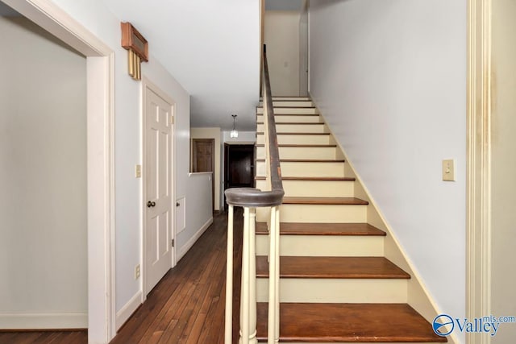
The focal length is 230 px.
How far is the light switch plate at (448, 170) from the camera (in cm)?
109.9
